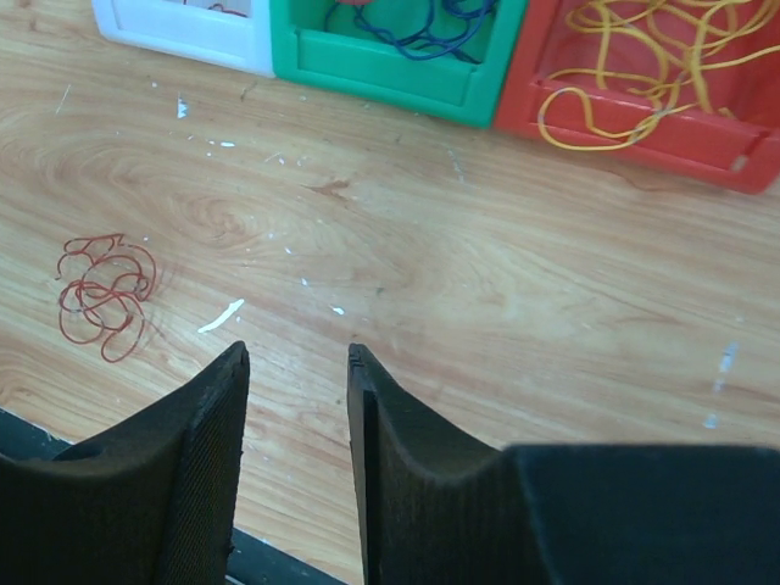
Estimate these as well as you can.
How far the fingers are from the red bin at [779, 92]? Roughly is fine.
23 cm.
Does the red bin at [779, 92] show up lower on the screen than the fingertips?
No.
